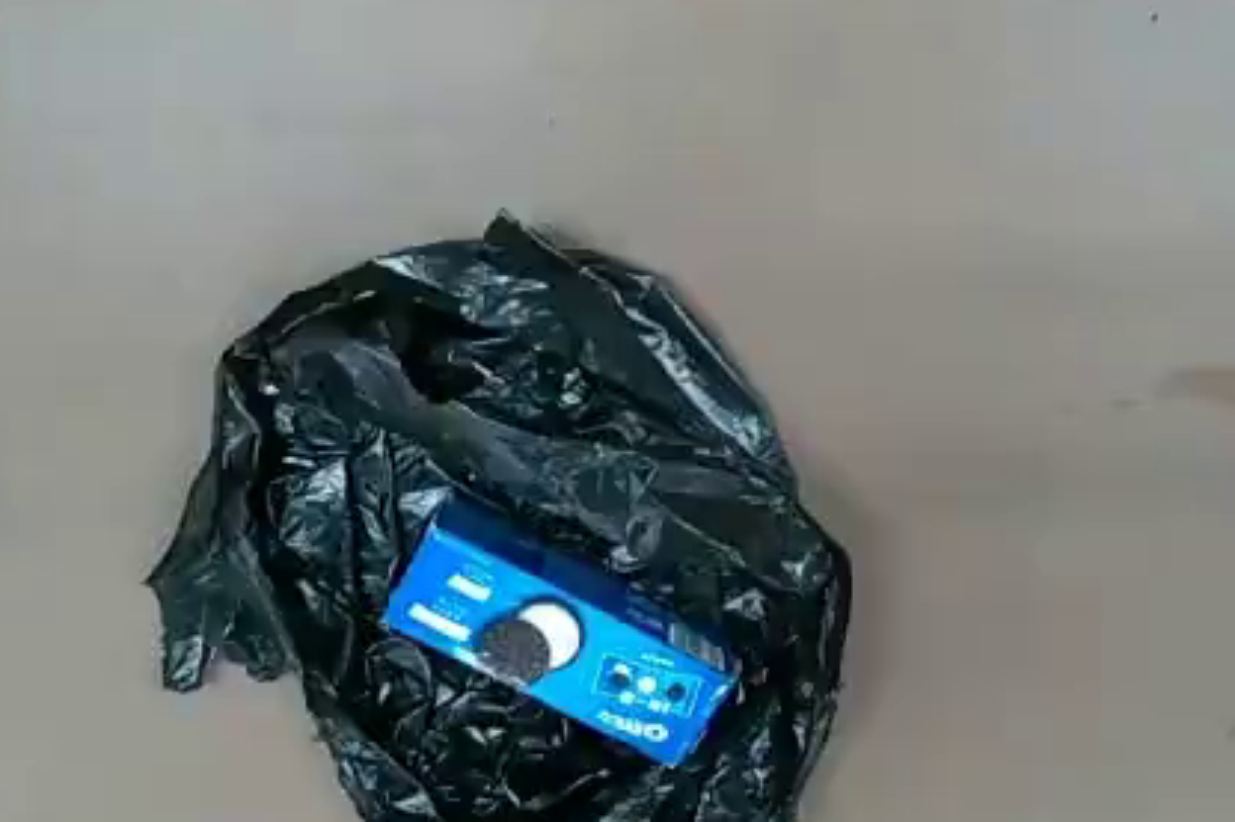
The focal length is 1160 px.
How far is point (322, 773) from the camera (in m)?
0.67
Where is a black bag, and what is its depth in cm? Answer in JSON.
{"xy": [526, 375], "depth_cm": 52.2}
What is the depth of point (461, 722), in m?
0.65
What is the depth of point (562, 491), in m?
0.52
